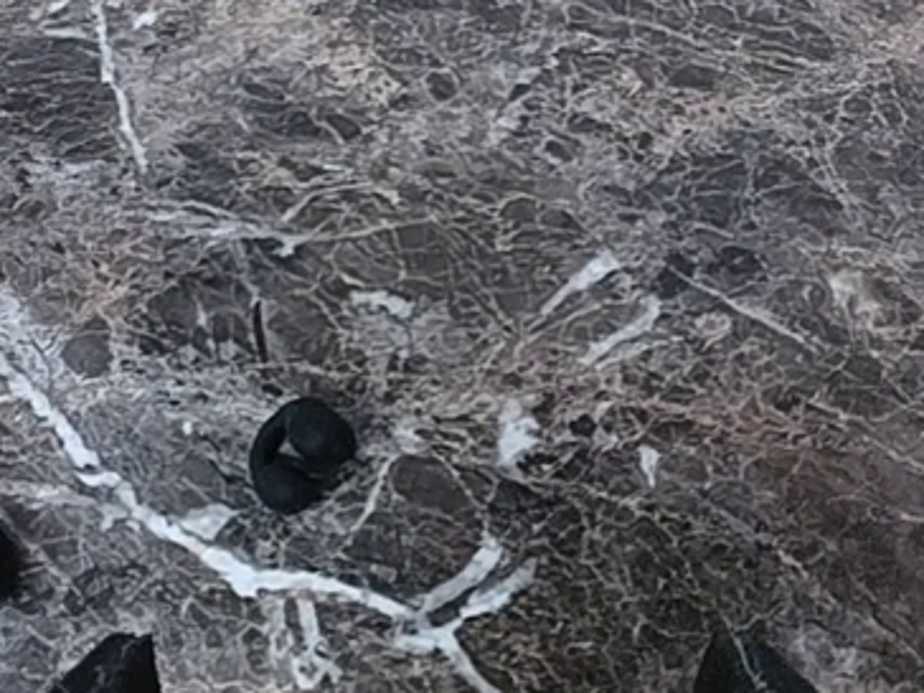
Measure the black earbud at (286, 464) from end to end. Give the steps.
True span ≈ 2.6 cm
Edges: (258, 493), (337, 414)
Span in the image = √((337 - 258)² + (493 - 414)²) = 112 px
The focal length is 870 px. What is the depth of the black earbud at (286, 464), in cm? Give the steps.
Depth = focal length × true span / span in the image = 870 × 2.6 / 112 = 20.2 cm
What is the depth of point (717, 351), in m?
0.194
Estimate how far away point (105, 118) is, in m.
0.257
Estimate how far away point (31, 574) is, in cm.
19.2
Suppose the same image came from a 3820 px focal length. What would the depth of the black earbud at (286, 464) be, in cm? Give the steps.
Depth = focal length × true span / span in the image = 3820 × 2.6 / 112 = 88.7 cm
